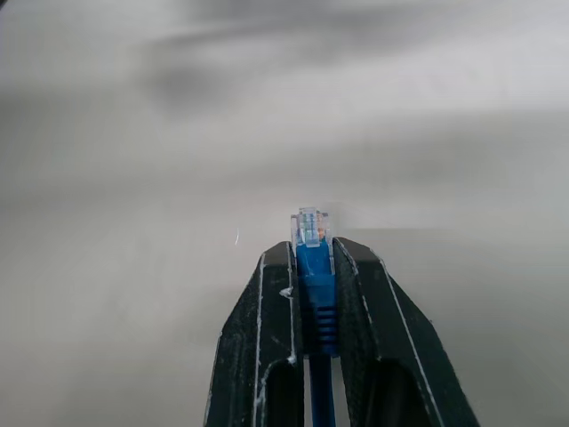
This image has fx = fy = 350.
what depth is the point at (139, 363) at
9.2 cm
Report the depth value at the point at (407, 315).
6.5 cm
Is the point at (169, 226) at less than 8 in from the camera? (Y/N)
Y
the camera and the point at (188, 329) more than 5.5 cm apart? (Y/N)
Y
